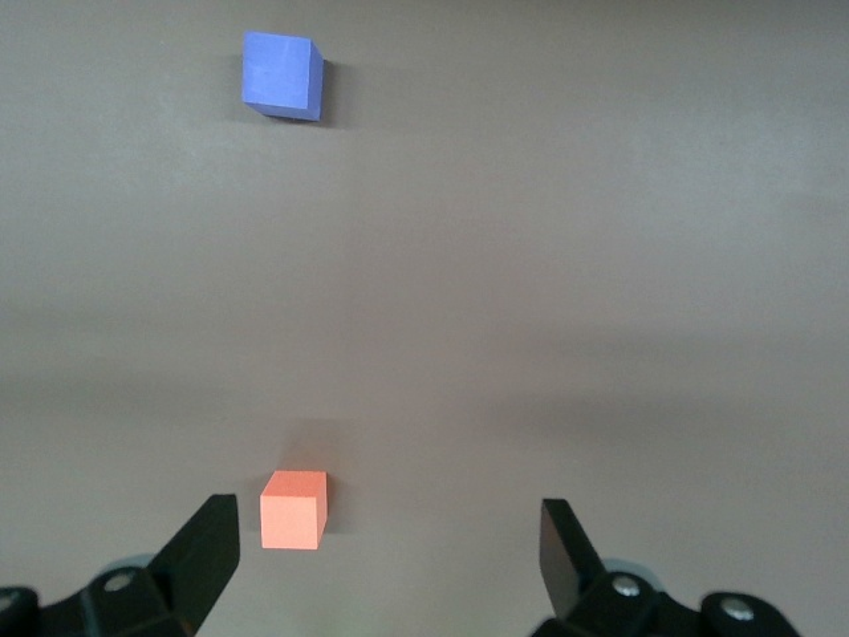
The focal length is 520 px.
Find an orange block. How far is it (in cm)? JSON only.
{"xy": [293, 500], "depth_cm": 54.5}
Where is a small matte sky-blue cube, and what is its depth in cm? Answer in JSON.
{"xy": [281, 65], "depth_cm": 45.3}
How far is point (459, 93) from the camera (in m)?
0.521
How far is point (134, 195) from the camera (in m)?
0.533
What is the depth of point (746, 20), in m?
0.513
